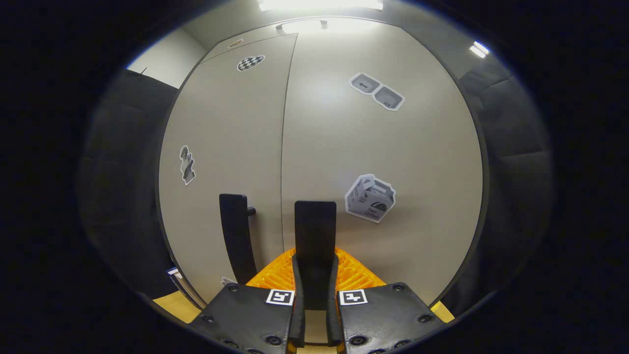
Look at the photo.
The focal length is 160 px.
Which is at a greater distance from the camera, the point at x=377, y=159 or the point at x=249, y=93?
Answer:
Looks like the point at x=249, y=93.
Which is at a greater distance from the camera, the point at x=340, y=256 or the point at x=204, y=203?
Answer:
Looks like the point at x=204, y=203.
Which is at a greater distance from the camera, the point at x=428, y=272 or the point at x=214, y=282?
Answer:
Looks like the point at x=214, y=282.
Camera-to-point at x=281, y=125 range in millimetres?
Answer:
It's roughly 154 millimeters from the lens.
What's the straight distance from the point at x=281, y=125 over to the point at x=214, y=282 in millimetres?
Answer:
I'd say 293 millimeters.
